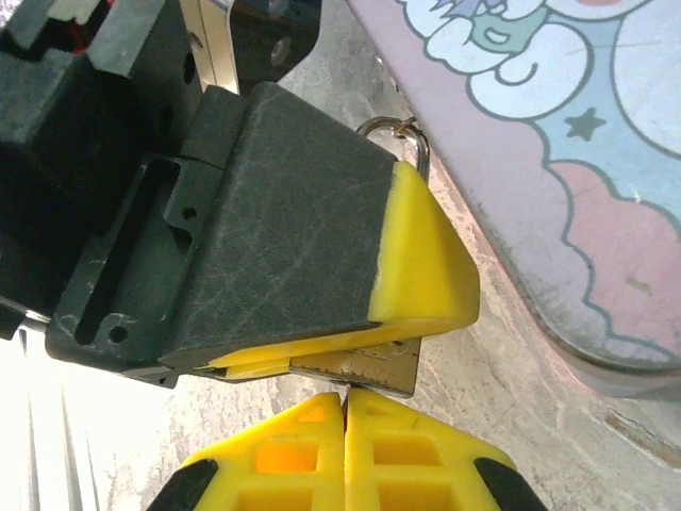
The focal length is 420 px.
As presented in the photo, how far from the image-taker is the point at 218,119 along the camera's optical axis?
89 mm

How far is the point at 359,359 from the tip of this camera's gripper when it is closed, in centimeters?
1.2

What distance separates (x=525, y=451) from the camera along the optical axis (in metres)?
0.12

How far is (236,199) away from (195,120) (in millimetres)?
24

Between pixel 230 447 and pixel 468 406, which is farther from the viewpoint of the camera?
pixel 468 406

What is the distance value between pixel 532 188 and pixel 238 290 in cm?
5.0

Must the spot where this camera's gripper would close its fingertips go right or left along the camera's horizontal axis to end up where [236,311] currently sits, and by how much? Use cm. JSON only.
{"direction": "left", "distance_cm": 1.9}

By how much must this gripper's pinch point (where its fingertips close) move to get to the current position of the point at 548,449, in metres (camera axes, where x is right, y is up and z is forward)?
(0.057, -0.019, 0.022)

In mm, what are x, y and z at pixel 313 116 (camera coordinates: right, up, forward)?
(-6, 29, 86)

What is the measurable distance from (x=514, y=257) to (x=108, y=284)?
70mm

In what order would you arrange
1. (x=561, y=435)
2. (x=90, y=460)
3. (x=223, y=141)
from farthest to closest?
(x=90, y=460) → (x=561, y=435) → (x=223, y=141)

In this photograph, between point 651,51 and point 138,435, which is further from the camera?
point 138,435

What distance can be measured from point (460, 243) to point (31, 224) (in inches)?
3.26

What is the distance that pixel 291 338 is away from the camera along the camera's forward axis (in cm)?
7.0

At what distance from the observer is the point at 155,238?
8.2 cm

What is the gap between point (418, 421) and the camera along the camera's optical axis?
0.247ft

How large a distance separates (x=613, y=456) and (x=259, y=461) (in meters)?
0.10

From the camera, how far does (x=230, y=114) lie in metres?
0.09

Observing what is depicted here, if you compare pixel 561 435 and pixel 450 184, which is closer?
pixel 561 435

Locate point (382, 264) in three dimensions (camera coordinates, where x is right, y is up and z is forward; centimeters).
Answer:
(0.7, -0.2, 7.6)

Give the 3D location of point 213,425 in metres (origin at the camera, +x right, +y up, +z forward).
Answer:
(-0.054, -0.072, 0.175)

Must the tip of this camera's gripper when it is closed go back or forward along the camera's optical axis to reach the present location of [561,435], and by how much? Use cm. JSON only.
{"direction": "forward", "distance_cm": 2.2}

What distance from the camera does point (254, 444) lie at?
0.226 feet

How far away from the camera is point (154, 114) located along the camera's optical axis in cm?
7.9

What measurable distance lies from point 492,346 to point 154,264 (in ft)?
0.34

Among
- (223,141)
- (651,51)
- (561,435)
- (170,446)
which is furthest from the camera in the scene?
(170,446)

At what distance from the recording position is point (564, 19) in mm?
73
